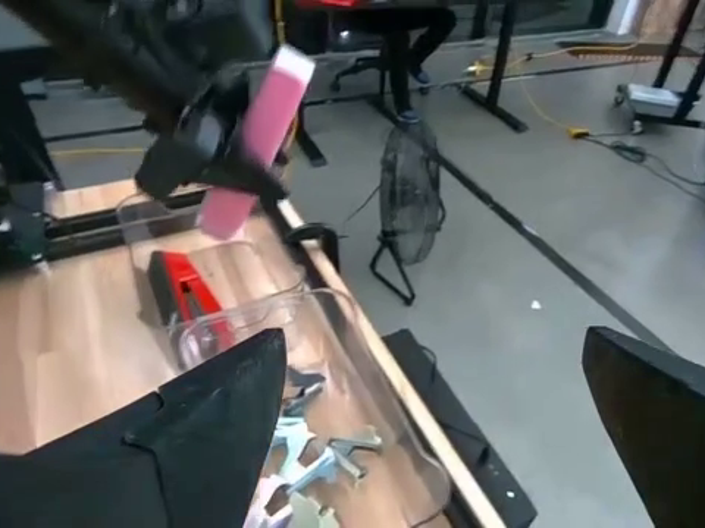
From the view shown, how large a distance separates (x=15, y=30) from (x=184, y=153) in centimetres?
95.8

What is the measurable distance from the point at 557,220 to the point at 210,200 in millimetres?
2257

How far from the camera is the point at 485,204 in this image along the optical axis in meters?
2.405

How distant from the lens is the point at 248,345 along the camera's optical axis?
98mm

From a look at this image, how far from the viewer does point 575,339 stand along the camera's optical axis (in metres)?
1.690

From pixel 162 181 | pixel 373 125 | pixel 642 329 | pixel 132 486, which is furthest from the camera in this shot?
pixel 373 125

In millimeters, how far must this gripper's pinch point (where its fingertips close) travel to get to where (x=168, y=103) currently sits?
278

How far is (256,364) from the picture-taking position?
0.293 ft

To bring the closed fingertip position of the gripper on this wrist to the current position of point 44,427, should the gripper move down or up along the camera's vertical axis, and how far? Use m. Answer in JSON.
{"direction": "down", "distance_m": 0.146}

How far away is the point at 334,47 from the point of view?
3.583 meters

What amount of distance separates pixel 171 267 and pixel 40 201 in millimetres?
307

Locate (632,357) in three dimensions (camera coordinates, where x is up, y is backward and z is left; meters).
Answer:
(-0.017, -0.084, -0.052)

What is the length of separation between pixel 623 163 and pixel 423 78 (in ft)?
5.241

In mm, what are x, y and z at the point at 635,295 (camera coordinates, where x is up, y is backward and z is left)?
(-132, -1869, -1178)

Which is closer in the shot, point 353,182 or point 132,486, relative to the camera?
point 132,486

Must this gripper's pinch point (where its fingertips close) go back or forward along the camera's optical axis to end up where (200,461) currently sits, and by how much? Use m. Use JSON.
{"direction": "back", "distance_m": 0.037}

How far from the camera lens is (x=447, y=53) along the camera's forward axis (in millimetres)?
4187

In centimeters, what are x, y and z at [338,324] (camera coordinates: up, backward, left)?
(-7.6, -60.1, 1.6)

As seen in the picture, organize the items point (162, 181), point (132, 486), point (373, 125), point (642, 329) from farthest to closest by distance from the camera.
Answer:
point (373, 125) > point (642, 329) > point (162, 181) > point (132, 486)

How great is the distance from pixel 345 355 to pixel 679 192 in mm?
2725

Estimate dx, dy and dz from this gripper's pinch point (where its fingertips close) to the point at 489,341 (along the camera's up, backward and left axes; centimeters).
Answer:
(-26.1, -157.7, -47.9)

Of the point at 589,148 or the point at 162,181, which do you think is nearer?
the point at 162,181

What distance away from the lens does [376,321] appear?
175.3 cm

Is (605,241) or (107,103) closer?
(605,241)

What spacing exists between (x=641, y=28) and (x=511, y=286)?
4.175m

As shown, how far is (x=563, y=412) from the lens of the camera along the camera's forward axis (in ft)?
4.761

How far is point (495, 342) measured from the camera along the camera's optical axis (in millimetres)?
1679
